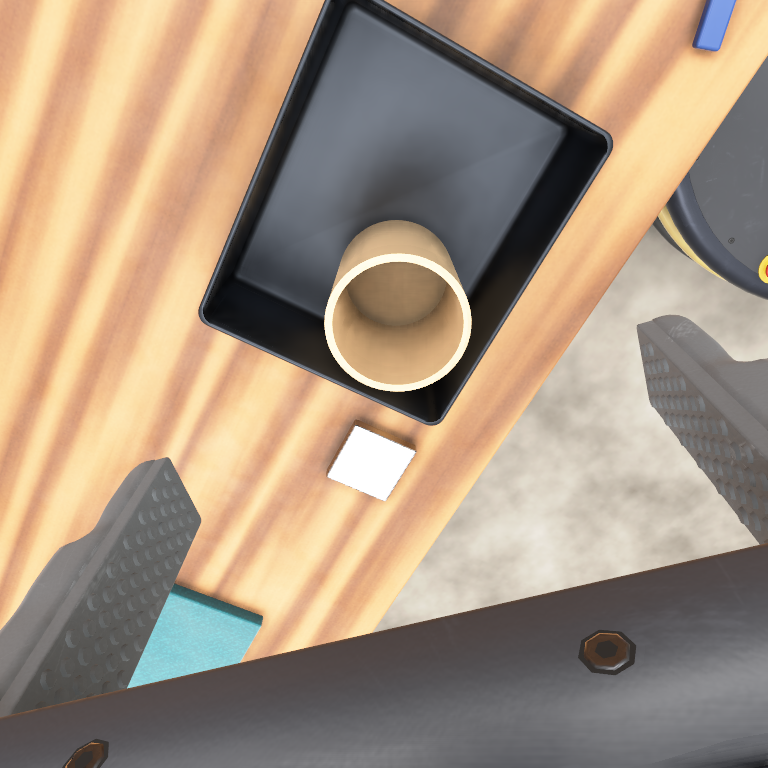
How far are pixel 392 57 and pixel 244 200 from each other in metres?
0.124

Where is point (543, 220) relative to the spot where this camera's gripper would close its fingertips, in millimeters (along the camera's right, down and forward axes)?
(82, -100, 207)

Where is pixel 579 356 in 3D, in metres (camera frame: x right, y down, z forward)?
(0.373, -0.052, 1.271)

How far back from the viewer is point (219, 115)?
0.388 m

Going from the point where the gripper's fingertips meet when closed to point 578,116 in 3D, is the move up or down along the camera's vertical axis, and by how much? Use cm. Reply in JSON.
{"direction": "up", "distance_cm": 13.6}

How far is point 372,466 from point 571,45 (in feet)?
0.966

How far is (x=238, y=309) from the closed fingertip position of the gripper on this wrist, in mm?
257

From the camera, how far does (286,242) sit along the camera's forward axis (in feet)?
1.370

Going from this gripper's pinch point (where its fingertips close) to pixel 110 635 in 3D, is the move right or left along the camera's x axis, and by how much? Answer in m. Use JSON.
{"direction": "left", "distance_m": 0.054}

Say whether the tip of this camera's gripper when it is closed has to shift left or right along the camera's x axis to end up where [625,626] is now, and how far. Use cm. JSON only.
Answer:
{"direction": "right", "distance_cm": 1.7}

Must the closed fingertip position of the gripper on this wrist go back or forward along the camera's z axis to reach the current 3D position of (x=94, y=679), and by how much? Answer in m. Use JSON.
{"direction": "back", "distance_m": 0.043}

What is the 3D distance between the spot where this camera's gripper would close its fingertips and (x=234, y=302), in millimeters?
264

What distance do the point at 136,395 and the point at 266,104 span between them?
0.217 metres

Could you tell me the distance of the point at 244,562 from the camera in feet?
1.751

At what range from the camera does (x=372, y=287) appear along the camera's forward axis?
42.3 cm

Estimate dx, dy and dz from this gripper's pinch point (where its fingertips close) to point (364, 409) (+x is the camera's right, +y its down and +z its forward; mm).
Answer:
(-18, 7, 317)

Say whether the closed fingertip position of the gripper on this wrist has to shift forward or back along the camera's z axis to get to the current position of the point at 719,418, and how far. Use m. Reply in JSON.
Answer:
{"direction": "back", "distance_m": 0.050}

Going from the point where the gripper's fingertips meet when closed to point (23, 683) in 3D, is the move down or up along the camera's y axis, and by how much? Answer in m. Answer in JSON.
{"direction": "down", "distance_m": 0.034}

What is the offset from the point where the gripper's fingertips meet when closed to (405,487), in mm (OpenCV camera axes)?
(12, 67, 346)

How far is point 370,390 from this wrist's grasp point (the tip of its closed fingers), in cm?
22.8
